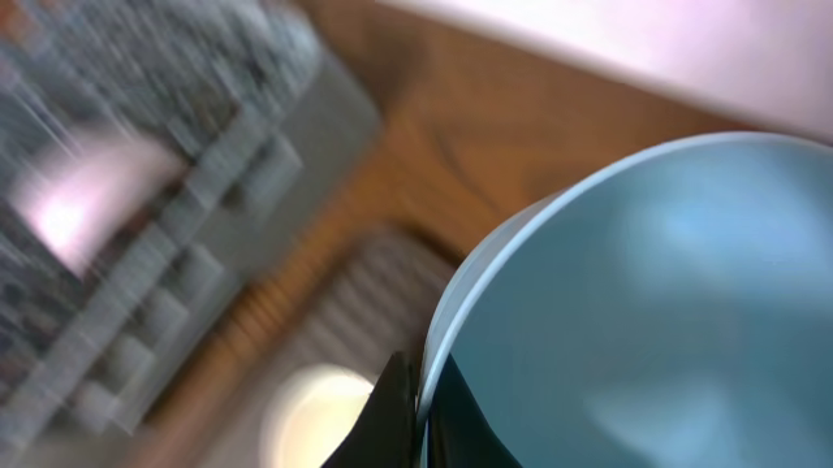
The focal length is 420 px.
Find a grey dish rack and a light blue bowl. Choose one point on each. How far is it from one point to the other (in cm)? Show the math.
Grey dish rack: pixel (279, 157), depth: about 29.6 cm
Light blue bowl: pixel (631, 326), depth: about 12.2 cm
Offset in the image plane: about 17.6 cm
Depth offset = 29.6 - 12.2 = 17.4 cm
Distance = sqrt(offset in the image plane^2 + depth offset^2) = sqrt(17.6^2 + 17.4^2) = 24.7 cm
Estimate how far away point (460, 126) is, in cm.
34.1
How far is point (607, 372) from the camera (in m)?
0.123
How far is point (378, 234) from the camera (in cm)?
33.2
